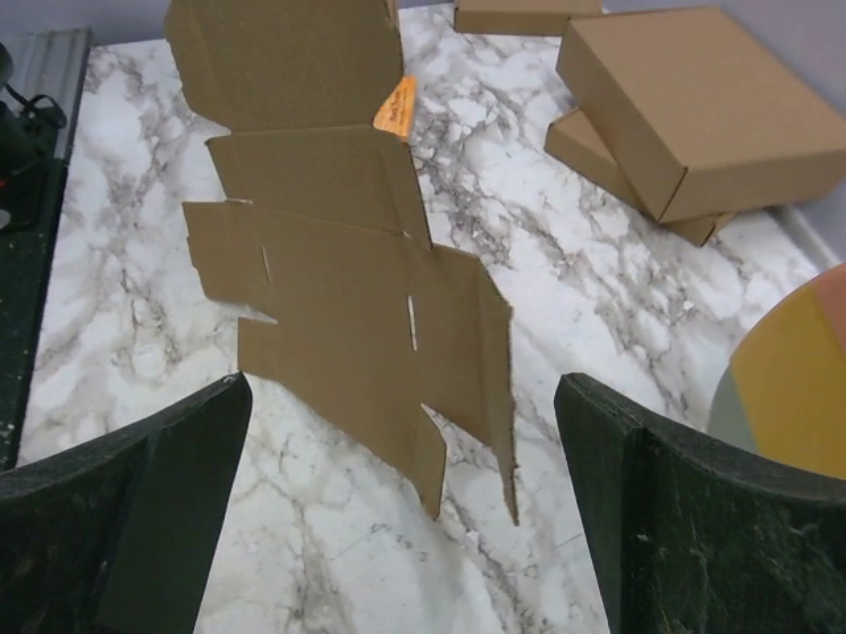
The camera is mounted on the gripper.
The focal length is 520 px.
The cardboard at 391,324, left or right of the fingertips, and how much?
left by 1.0 cm
In the approach direction, what's the distance between the fingertips and the cardboard at 391,324?
[A] 9.5 cm
[B] 6.6 cm
A
Say whether the box at 709,126 is less than 69 cm from the pincer tips.
[A] Yes
[B] No
A
